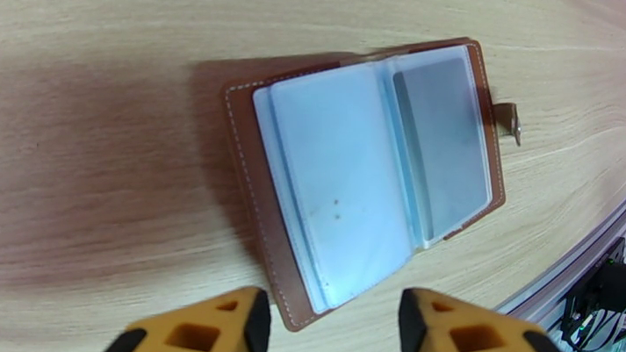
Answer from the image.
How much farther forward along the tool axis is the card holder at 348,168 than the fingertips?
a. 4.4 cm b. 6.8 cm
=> b
